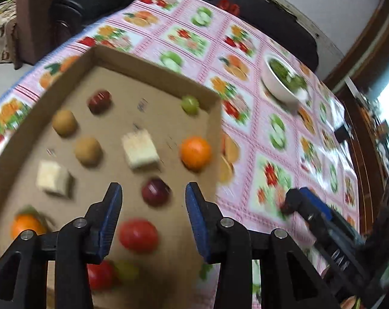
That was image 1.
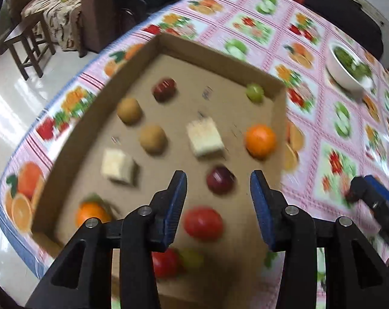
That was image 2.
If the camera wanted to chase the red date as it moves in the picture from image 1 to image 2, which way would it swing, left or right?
right
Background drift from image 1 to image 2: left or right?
right
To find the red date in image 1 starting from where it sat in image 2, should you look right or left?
left
